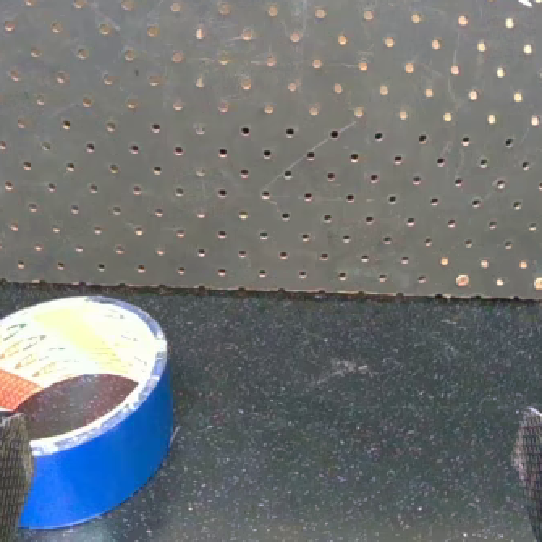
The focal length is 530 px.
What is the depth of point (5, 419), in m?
0.089
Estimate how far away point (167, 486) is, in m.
0.233
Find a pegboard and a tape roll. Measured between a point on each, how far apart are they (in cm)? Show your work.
Pegboard: at (376, 127), depth ≈ 30.2 cm
Tape roll: at (62, 364), depth ≈ 27.0 cm
Gap in the image plane ≈ 21.0 cm
Depth gap = 30.2 - 27.0 = 3.2 cm
Straight-line distance = sqrt(gap in the image plane^2 + depth gap^2) = sqrt(21.0^2 + 3.2^2) = 21.2 cm
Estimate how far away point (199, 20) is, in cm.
28.0
